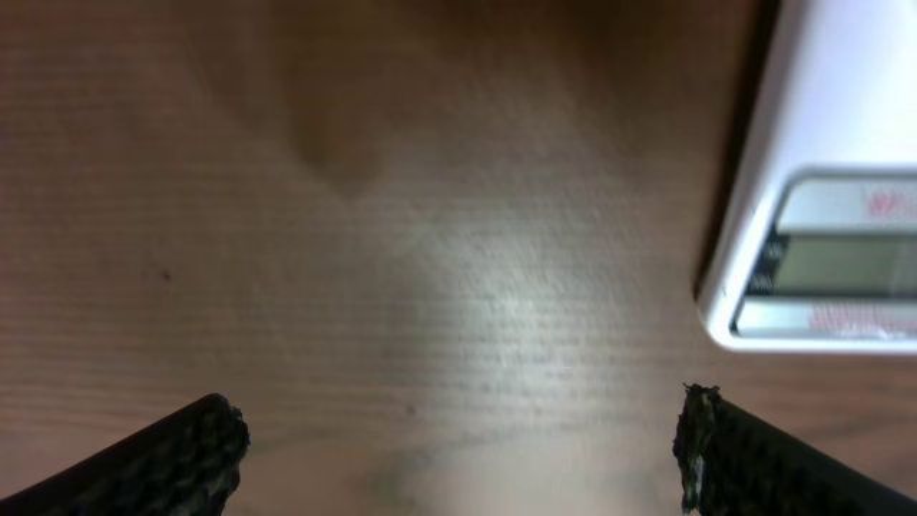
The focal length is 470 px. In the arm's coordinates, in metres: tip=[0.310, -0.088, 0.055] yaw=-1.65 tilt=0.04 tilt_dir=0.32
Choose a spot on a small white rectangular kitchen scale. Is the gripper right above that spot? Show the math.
Small white rectangular kitchen scale: pixel (810, 280)
Going straight down, the gripper lands at: (462, 279)
Offset right in the image ≈ 0.100 m
Offset up in the image ≈ 0.011 m
Image right, in the arm's axes = (cos(yaw), sin(yaw)) = (cos(-1.65), sin(-1.65)) = (-0.079, -0.997)
Image up, in the arm's axes = (-sin(yaw), cos(yaw)) = (0.997, -0.079)
Move = offset right × image right + offset up × image up = 0.100 × (-0.079, -0.997) + 0.011 × (0.997, -0.079) = (0.003, -0.101) m
New position = tip + move = (0.310, -0.088) + (0.003, -0.101) = (0.313, -0.189) m
Length of the move = √(0.003² + (-0.101)²) = 0.101 m
Lined up (within 0.02 m)? 0.101 ≥ 0.02, so no
